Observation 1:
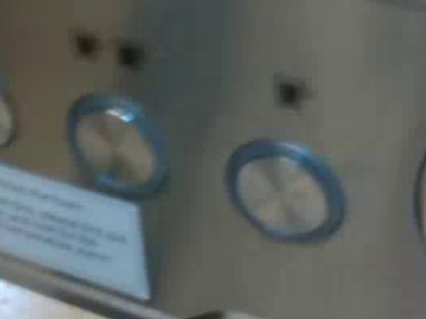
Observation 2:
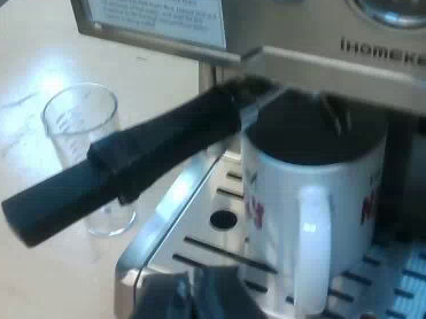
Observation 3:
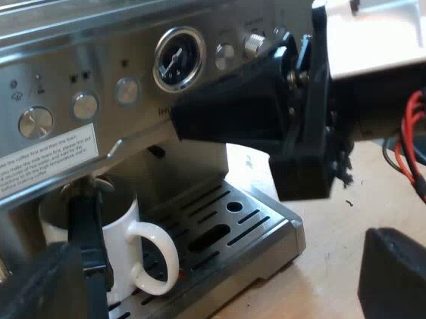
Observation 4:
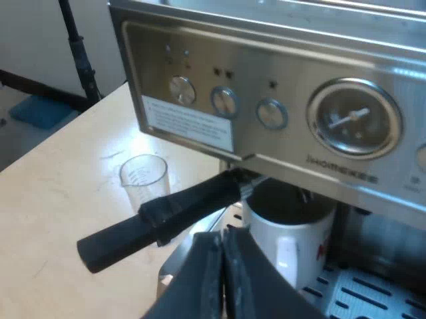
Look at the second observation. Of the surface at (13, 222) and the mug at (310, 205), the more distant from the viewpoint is the mug at (310, 205).
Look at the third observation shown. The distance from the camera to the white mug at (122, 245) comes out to 383 millimeters.
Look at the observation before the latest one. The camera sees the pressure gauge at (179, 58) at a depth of 310 millimeters.
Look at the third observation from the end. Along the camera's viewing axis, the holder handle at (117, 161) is 313 millimeters out.
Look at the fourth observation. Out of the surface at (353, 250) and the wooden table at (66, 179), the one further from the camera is the wooden table at (66, 179).
